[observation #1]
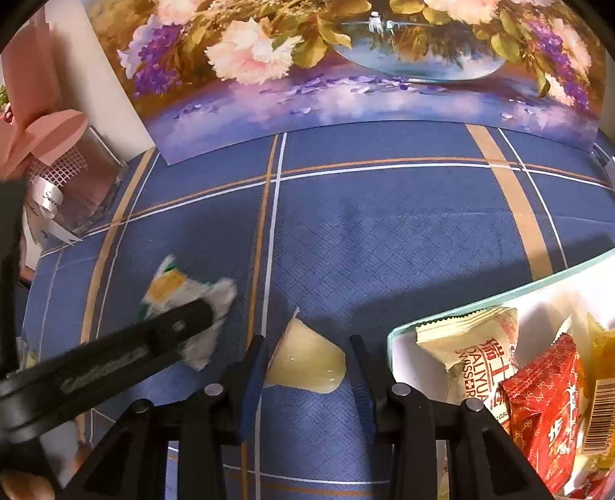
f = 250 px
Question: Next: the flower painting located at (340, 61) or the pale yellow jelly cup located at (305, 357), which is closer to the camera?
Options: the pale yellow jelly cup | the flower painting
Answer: the pale yellow jelly cup

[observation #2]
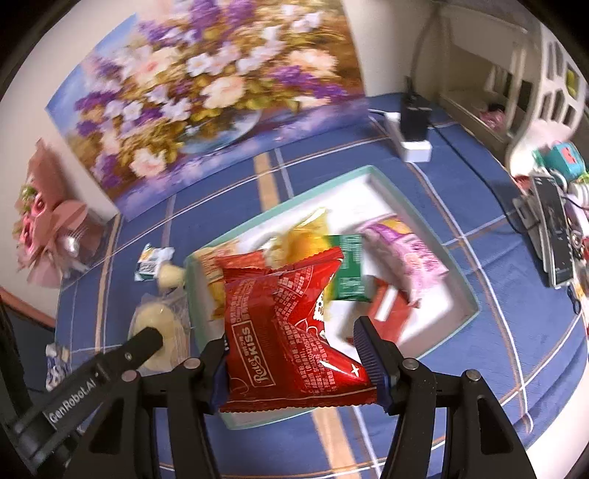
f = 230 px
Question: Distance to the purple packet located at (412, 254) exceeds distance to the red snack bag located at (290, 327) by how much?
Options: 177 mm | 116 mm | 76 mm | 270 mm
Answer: 116 mm

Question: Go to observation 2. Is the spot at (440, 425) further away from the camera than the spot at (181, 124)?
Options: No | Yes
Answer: No

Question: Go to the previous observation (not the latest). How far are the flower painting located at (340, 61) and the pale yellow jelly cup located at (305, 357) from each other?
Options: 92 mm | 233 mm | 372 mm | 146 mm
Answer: 233 mm

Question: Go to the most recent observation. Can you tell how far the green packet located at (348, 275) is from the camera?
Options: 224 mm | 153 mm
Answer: 224 mm

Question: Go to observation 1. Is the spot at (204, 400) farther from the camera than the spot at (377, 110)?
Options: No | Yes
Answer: No

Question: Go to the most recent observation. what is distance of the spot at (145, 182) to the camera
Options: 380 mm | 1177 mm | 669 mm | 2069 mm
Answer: 380 mm

